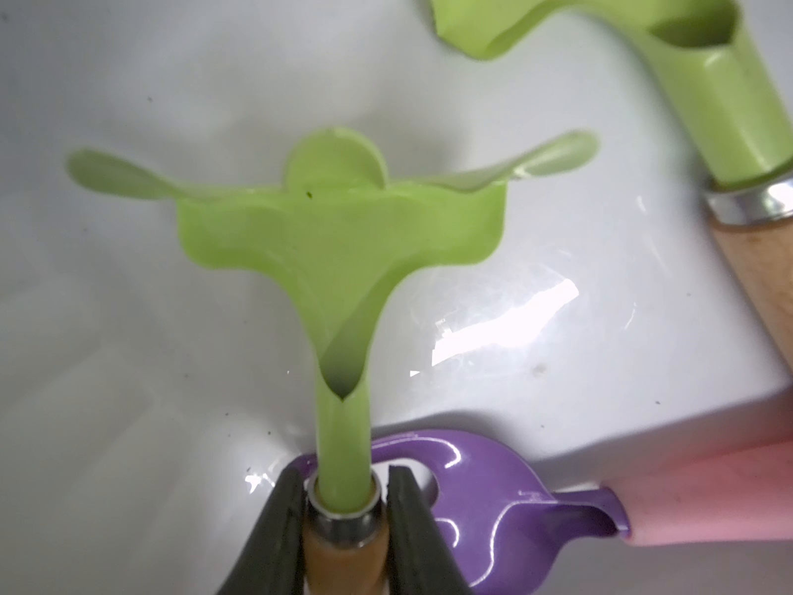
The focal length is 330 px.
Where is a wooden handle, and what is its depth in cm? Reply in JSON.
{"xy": [344, 571], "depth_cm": 7.2}
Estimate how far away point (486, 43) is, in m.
0.072
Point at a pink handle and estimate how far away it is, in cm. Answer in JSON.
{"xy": [691, 511], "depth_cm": 9.6}
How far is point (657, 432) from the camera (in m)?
0.109
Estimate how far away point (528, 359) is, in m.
0.101
